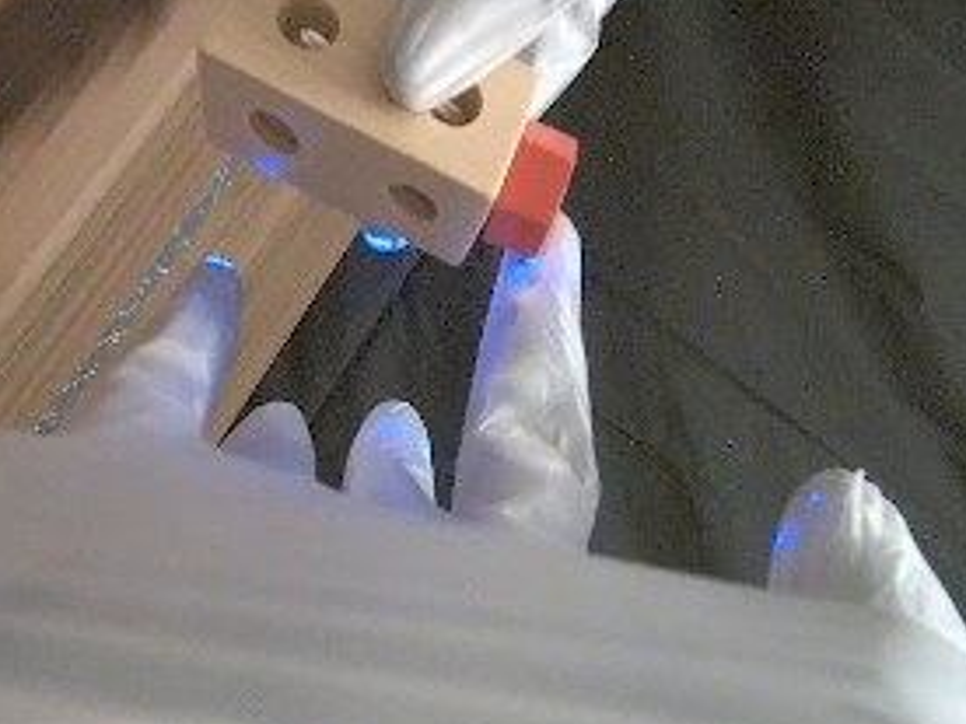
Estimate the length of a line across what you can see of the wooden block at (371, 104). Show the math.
True size ~ 5.5 cm
Endpoints: (211, 19), (504, 176)
Size in pixels = sqrt((504 - 211)**2 + (176 - 19)**2) = 332 px
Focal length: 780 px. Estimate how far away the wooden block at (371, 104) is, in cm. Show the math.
Depth = focal length * true size / size in pixels = 780 * 5.5 / 332 = 12.9 cm
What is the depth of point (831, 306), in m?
0.693
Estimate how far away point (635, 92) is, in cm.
72.0
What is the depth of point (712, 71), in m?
0.737
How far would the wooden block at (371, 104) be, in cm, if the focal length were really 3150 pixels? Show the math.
Depth = focal length * true size / size in pixels = 3150 * 5.5 / 332 = 52.2 cm
